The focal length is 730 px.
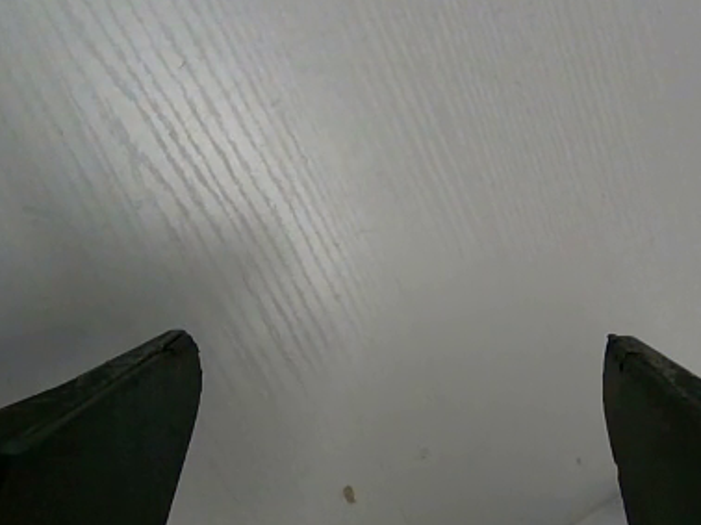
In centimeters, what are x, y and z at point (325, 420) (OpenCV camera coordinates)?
(-0.8, 5.0, 23.4)

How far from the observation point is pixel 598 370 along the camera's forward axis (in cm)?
28.1

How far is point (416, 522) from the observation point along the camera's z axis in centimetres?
25.4

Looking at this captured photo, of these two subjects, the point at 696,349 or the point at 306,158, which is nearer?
the point at 306,158

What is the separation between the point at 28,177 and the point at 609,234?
199 mm

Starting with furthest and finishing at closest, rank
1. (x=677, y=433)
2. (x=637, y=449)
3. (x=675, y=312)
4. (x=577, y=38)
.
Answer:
(x=675, y=312), (x=577, y=38), (x=637, y=449), (x=677, y=433)

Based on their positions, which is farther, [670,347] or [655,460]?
[670,347]

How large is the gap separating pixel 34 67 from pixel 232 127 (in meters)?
0.051

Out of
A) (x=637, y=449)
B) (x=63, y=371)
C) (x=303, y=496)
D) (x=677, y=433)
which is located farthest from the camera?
(x=303, y=496)

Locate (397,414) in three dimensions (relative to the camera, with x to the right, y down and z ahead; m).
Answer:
(0.016, 0.051, 0.245)

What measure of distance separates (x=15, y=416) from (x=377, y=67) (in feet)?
0.511

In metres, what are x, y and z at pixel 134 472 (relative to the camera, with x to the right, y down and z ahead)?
(-0.035, 0.034, 0.122)

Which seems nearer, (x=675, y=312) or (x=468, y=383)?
(x=468, y=383)

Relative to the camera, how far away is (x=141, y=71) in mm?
197

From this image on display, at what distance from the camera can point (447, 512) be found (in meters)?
0.259

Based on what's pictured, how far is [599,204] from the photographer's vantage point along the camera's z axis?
0.887ft

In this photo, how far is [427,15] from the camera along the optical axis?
0.753 ft

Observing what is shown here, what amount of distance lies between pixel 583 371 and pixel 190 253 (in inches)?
6.25

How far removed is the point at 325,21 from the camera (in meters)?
0.216

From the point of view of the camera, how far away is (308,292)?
0.739 ft

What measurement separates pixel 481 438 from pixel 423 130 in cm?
11.2

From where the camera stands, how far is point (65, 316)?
198 mm

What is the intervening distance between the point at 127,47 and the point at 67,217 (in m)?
0.047
